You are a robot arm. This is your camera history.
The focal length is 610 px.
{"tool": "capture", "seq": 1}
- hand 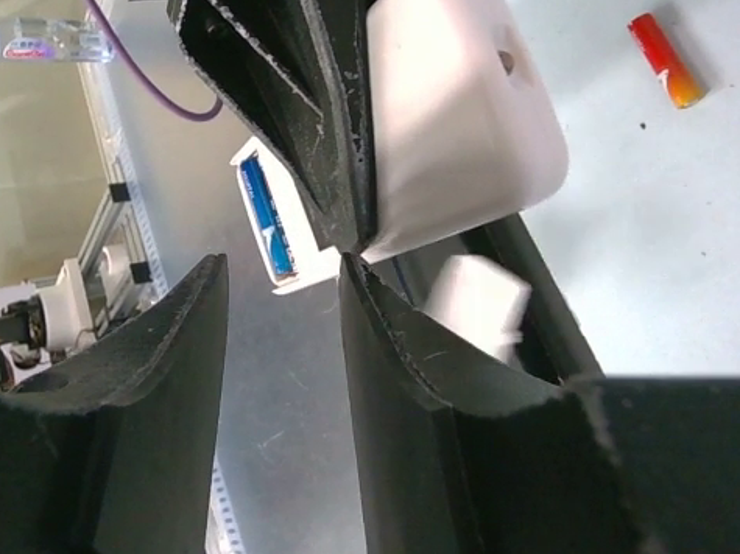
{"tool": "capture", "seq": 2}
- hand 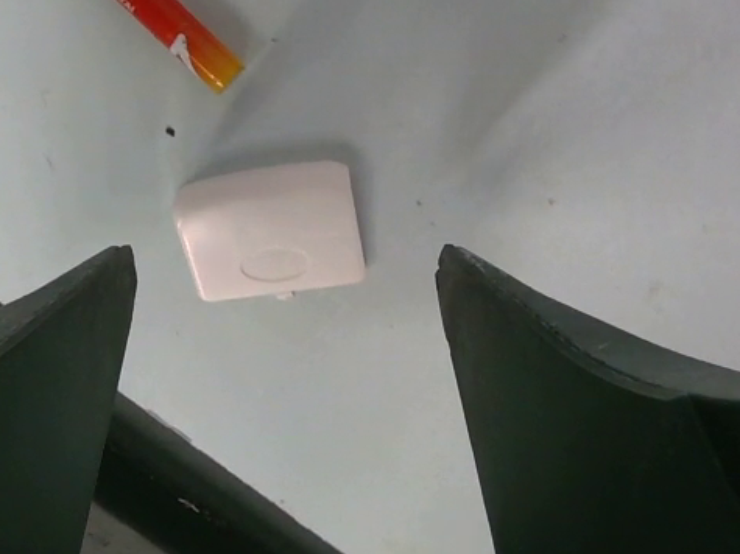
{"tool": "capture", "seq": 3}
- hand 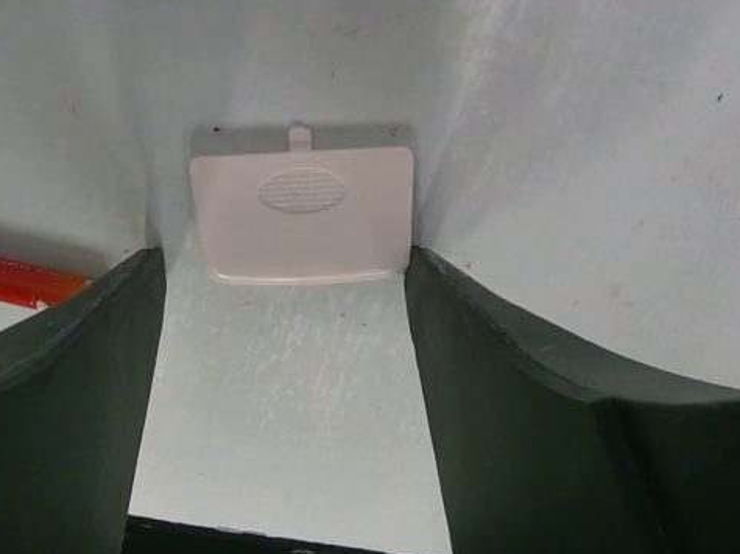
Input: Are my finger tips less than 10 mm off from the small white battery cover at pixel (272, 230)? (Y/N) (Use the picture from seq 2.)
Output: N
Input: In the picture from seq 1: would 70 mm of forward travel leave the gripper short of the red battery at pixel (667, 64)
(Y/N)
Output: Y
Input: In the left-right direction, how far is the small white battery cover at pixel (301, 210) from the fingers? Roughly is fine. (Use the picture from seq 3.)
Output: The off-center distance of the small white battery cover at pixel (301, 210) from the gripper centerline is 4 mm right.
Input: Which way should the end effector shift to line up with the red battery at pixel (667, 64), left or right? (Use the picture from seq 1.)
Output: To center on the red battery at pixel (667, 64), the arm must translate right.
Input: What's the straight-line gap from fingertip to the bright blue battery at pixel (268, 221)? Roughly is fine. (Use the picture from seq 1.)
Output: The bright blue battery at pixel (268, 221) sits 63 mm from the gripper's fingertips.
